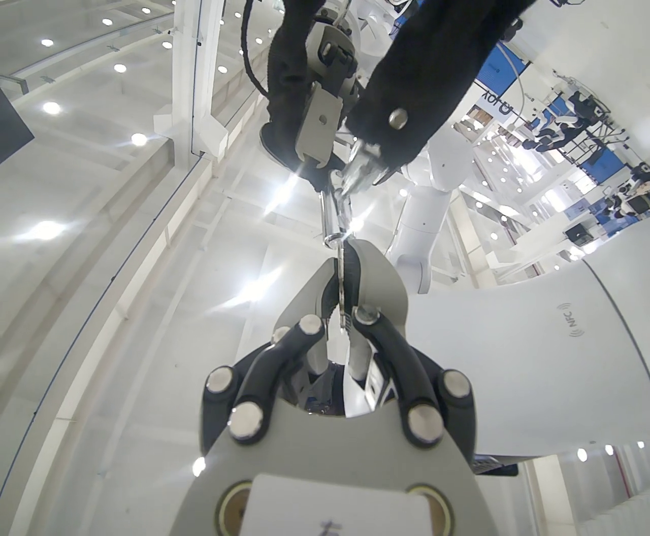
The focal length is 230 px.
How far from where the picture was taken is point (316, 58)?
5.50 inches

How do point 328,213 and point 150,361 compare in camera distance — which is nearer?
point 328,213

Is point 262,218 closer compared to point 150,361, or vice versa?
point 150,361

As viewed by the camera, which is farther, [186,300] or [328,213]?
[186,300]

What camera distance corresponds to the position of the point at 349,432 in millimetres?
55

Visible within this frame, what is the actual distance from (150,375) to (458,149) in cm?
288.5

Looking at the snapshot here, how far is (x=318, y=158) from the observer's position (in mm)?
146

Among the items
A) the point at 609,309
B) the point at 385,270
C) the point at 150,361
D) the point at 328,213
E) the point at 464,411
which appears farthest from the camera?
the point at 150,361

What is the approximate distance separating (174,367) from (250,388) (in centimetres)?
283.3

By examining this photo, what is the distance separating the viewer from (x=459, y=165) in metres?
0.505

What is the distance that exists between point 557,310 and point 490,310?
0.224 feet

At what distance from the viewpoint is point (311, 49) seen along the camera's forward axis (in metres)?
0.137

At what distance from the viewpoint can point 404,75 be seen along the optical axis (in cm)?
9.4

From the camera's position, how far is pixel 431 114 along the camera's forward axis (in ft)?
0.322

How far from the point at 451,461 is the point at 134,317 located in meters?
3.083

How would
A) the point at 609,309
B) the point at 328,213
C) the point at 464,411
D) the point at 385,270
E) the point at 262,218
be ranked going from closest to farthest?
the point at 464,411
the point at 385,270
the point at 328,213
the point at 609,309
the point at 262,218

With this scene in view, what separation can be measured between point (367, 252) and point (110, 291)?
295.1 centimetres

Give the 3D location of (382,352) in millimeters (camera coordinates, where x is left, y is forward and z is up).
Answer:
(-13, 75, -34)

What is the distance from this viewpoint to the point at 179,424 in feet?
6.426

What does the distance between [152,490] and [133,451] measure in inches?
12.55

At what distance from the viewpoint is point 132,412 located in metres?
1.889

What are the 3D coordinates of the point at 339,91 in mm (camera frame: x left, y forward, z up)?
(3, 152, 107)

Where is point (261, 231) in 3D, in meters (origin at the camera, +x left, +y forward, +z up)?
(1.180, 3.229, 0.267)
